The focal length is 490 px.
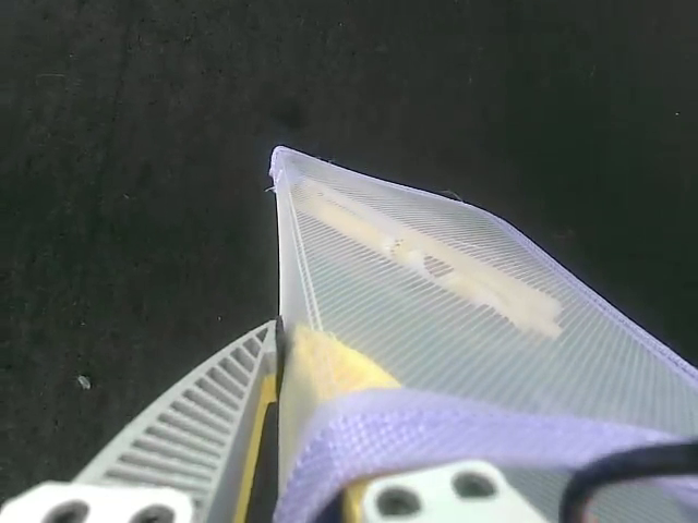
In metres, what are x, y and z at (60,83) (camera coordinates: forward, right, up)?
(0.250, -0.140, 0.086)

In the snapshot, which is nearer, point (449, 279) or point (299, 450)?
point (299, 450)

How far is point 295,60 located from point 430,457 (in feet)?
0.754

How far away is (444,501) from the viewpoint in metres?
0.071

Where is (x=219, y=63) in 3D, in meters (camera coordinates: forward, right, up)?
(0.262, -0.062, 0.101)

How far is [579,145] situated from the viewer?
292 mm

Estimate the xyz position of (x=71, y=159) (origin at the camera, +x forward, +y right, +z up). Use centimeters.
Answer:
(25.1, -13.4, 4.8)

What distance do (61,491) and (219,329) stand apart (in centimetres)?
19.4

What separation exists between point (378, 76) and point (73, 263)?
18.8cm

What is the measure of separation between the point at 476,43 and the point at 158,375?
25.2 cm

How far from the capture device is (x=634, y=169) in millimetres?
296

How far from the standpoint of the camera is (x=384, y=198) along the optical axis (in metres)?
0.254

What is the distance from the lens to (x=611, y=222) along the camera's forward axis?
11.64 inches

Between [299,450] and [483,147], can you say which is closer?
[299,450]

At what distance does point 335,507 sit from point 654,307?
288 millimetres

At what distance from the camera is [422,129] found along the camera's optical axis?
0.279m

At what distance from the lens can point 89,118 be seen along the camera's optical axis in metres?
0.253

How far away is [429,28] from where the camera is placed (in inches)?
10.91

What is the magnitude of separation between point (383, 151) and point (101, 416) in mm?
204

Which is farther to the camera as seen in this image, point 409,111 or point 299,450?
point 409,111

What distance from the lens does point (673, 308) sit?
30.1 cm
